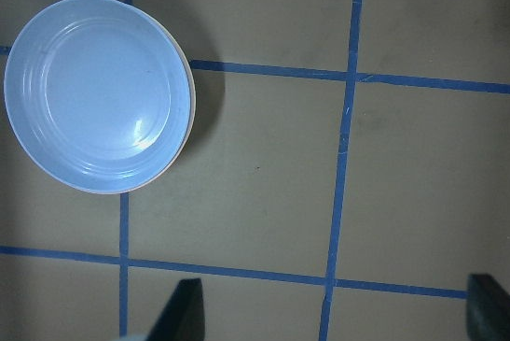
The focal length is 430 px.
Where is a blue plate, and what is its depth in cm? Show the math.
Location: (100, 87)
Edge pixels: (11, 51), (185, 138)
Span in pixels = sqrt((185 - 11)^2 + (138 - 51)^2) = 195 px
Actual span: about 20.1 cm
Distance from the camera = focal length * actual span / span in pixels = 430 * 20.1 / 195 = 44.3 cm
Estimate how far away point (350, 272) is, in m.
0.504
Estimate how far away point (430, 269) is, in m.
0.497
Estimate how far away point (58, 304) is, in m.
0.531
